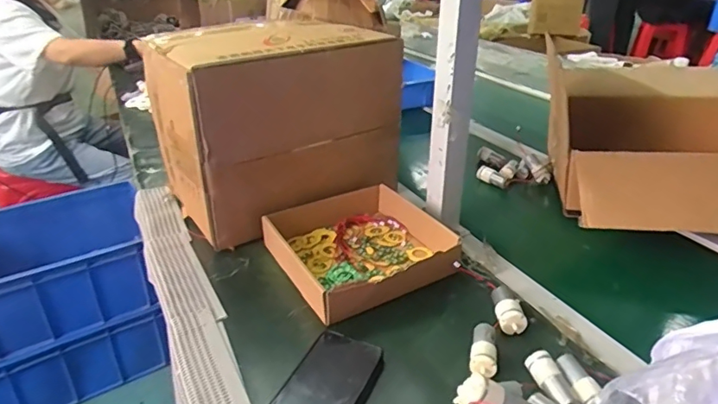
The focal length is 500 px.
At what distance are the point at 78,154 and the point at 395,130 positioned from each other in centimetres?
130.6

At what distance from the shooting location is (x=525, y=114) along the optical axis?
84.33 inches

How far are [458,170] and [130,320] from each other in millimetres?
1056

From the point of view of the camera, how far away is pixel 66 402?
1.342 meters

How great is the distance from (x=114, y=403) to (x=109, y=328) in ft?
0.724

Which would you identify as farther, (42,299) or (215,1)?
(215,1)

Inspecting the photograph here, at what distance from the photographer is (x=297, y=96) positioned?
0.690m

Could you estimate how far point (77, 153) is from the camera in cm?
166.5

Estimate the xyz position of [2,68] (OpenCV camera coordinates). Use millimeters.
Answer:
(-1017, -381, 1405)

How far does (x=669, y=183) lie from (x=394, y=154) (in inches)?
16.08

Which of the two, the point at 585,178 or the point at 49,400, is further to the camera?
the point at 49,400

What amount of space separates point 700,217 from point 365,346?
19.37 inches

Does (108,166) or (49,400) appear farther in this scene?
(108,166)

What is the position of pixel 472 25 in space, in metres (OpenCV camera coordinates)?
(0.148, -0.231, 0.648)

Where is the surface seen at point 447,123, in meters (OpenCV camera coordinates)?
(0.126, -0.111, 0.704)

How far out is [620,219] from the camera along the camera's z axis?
0.703 meters

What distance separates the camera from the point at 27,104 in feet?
5.000

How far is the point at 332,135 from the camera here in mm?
760

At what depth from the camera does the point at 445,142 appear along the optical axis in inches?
28.34

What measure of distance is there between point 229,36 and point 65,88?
4.053 feet

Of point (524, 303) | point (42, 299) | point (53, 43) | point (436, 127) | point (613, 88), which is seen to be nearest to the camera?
point (524, 303)

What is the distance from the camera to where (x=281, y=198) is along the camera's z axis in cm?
75.4

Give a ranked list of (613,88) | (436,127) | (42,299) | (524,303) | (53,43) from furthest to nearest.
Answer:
(53,43) > (42,299) > (613,88) > (436,127) > (524,303)
